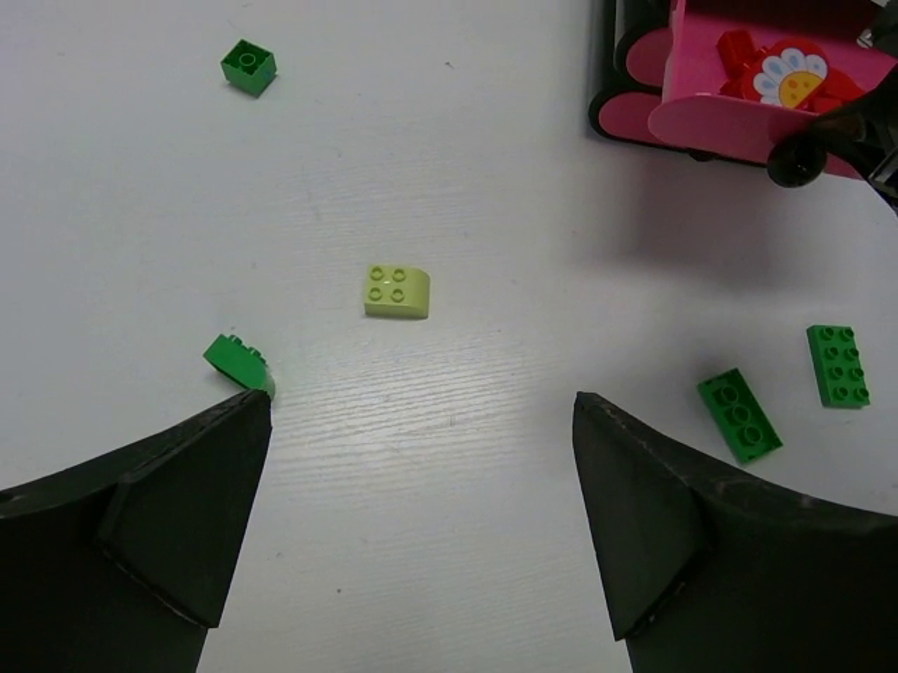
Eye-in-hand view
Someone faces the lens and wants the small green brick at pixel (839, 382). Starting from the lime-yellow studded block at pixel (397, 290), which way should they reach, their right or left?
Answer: left
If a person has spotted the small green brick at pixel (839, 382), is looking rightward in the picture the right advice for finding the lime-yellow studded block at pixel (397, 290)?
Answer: no
